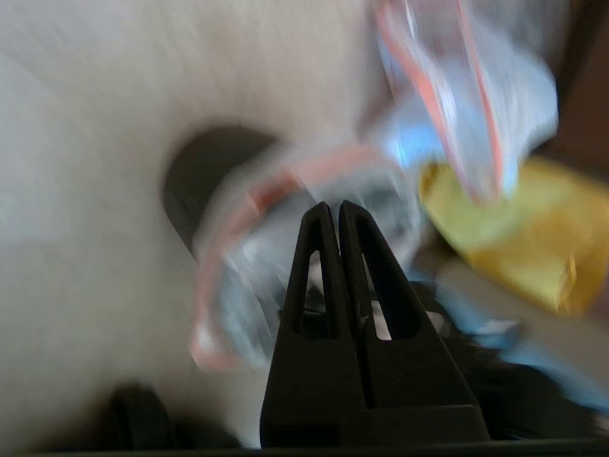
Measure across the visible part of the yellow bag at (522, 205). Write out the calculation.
Physical size ≈ 25.4 cm
Edges: (490, 277), (543, 159)
Apparent size = sqrt((543 - 490)^2 + (277 - 159)^2) = 129 px
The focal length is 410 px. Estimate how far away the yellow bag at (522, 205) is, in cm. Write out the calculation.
Distance from the camera = focal length * physical size / apparent size = 410 * 25.4 / 129 = 80.7 cm
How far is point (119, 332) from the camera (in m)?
0.64
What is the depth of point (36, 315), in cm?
55.7
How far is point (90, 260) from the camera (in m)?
0.57
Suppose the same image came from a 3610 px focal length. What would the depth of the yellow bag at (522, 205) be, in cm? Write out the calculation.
Distance from the camera = focal length * physical size / apparent size = 3610 * 25.4 / 129 = 710.8 cm
